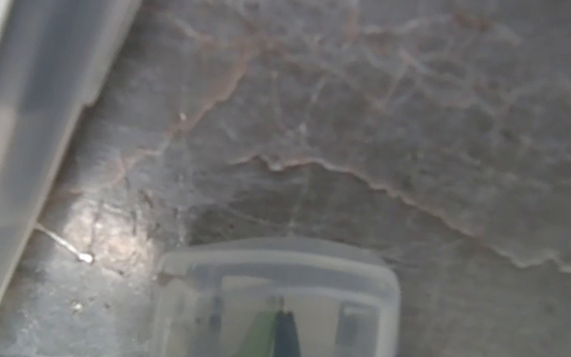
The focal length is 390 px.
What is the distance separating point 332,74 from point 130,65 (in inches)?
1.29

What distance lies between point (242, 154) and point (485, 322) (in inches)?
2.27

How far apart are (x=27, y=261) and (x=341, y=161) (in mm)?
65

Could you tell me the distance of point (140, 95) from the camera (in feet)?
0.217

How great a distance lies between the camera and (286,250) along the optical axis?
0.074m

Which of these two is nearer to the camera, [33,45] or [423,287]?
[33,45]

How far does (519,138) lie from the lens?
0.230ft

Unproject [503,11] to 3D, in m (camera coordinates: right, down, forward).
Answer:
(0.032, -0.022, 0.065)

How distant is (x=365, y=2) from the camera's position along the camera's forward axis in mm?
64

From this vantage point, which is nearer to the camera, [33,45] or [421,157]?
[33,45]

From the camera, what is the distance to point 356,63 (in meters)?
0.066

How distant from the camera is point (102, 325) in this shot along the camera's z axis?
0.078m

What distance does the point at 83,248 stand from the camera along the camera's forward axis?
74mm

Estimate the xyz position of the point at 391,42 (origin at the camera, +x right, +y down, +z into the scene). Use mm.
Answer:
(16, -19, 66)

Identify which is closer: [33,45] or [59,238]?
[33,45]

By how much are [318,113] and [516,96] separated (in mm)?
31

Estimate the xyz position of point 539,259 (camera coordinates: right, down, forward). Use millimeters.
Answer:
(47, 15, 76)

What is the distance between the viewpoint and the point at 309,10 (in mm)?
64

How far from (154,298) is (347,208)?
42 millimetres

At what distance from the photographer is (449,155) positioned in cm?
7.1

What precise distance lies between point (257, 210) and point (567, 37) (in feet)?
0.175
